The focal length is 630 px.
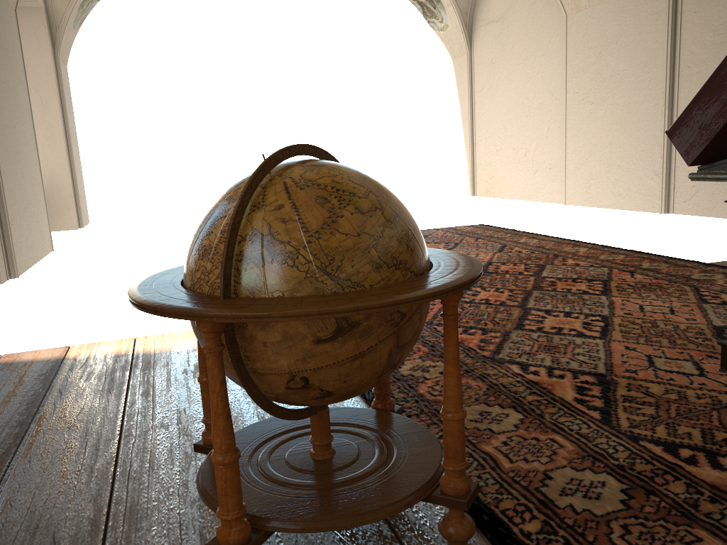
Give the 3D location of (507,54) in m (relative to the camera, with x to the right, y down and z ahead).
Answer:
(3.82, -6.08, 16.63)

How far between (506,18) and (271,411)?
16.6 metres

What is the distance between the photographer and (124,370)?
4442mm

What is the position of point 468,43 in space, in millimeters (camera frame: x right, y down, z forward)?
(3055, -7047, 18364)

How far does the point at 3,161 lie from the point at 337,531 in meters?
8.55

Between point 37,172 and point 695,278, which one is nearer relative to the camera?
point 695,278

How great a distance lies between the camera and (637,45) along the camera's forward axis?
12.1 m

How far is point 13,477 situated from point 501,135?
16232mm

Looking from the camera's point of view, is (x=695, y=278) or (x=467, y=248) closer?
(x=695, y=278)

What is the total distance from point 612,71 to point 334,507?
12.9 m

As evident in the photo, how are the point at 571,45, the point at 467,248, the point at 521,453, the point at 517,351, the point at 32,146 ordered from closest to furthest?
the point at 521,453, the point at 517,351, the point at 467,248, the point at 32,146, the point at 571,45

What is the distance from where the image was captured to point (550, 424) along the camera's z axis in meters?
3.14

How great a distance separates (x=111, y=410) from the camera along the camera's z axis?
3.72m

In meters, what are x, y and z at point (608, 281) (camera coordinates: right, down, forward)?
(2.45, -0.04, 6.30)

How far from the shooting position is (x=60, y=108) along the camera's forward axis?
15.4 metres

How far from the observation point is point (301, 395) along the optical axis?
6.92ft

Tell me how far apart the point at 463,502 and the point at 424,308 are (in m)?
0.68

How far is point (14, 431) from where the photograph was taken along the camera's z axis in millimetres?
3502

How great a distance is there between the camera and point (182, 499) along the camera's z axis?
8.81 feet

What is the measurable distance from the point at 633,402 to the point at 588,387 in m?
0.28

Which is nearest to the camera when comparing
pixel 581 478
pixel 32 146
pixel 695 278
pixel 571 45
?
pixel 581 478

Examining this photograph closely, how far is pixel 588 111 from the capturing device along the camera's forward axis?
13.7m

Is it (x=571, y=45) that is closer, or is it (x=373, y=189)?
(x=373, y=189)
